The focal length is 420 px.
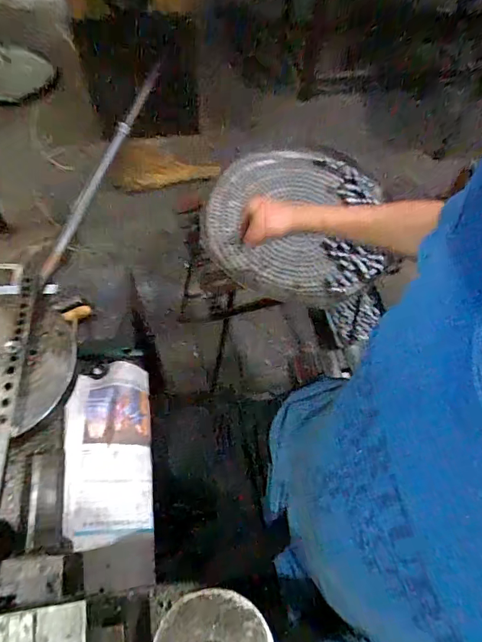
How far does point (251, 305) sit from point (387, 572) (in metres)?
0.475

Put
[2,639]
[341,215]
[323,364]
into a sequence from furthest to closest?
[323,364] > [341,215] > [2,639]

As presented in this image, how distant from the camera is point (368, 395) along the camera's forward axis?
1.836 feet

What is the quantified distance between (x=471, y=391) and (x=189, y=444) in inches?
16.55

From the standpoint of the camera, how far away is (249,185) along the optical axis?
2.885 feet

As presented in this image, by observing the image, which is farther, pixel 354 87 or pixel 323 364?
pixel 354 87

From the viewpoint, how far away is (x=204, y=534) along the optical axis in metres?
0.605

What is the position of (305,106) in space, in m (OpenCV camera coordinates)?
(0.138, -0.457, 0.896)

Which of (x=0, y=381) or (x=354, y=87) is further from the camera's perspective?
(x=354, y=87)

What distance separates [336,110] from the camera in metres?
0.903

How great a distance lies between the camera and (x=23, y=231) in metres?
1.605

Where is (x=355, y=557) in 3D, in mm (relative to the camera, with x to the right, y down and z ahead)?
(135, 279, 496)

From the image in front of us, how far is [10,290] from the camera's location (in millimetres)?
638

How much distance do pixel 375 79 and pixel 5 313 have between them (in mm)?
834

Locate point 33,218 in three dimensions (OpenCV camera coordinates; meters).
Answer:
(-0.781, -0.387, 1.588)

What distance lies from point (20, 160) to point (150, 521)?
133.1 cm

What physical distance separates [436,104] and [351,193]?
0.824ft

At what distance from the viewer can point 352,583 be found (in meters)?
0.483

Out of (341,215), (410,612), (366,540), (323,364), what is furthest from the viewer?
(323,364)

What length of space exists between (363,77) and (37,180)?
3.818ft

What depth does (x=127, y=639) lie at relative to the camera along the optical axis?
1.184ft

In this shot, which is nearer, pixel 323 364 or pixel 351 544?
pixel 351 544

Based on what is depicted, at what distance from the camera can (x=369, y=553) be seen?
19.42 inches
